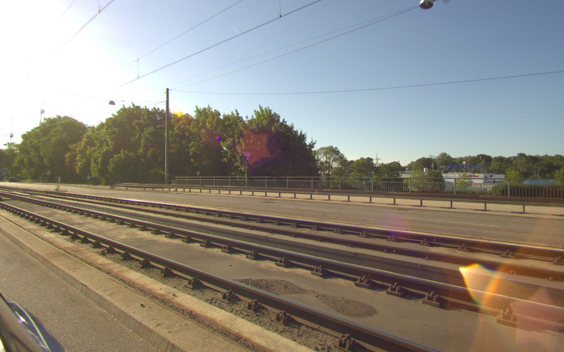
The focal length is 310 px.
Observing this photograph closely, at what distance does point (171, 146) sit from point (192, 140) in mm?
4038

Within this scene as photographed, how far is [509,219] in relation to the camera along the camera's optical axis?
438 inches

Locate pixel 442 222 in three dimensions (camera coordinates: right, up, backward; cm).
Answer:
(522, -147, -1018)

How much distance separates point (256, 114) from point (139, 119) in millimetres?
28487

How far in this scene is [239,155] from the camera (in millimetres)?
29977

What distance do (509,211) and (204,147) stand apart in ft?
96.3

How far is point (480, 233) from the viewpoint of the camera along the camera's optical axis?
25.5 feet

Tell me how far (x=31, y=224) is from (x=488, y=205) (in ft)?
61.3

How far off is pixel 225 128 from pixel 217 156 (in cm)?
340

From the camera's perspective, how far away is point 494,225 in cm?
950

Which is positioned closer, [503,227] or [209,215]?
[503,227]

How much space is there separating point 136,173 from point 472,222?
44.6 meters

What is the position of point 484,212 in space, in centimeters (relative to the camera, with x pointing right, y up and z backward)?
(838, -146, -1289)

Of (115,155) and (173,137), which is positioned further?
(115,155)

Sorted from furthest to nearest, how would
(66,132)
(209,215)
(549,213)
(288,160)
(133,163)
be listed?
(66,132), (133,163), (288,160), (549,213), (209,215)

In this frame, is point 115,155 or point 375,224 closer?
point 375,224

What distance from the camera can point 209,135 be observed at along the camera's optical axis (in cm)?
3565

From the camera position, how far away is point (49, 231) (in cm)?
810

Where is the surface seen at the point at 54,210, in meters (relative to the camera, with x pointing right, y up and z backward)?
(-9.53, -1.41, -13.17)

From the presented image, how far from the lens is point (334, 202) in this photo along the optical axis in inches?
699

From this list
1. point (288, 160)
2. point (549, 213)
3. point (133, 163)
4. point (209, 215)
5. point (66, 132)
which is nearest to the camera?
point (209, 215)

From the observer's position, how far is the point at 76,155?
221 feet

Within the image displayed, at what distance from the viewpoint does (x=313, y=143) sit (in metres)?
55.5
